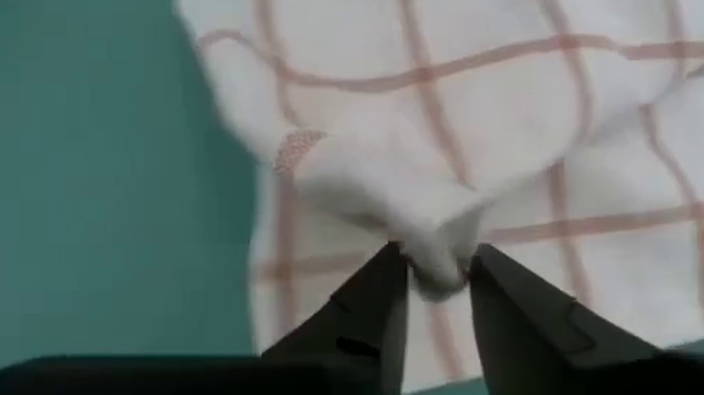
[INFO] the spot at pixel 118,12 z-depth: 199 mm.
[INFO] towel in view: 1.
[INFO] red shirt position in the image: No red shirt visible.
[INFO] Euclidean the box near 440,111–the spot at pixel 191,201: Box not visible.
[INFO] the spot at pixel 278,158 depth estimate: 152 mm.
